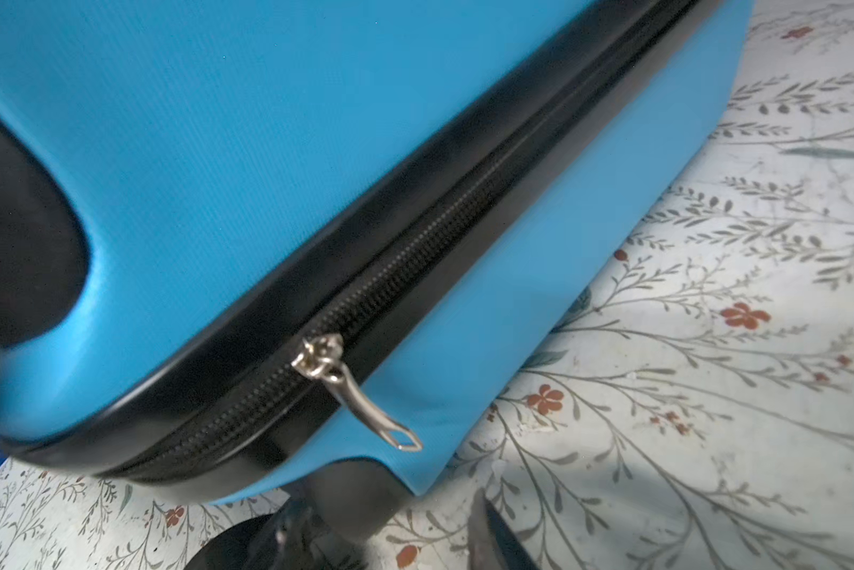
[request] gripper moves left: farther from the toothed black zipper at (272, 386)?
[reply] no
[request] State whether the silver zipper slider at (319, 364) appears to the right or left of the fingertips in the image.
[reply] left
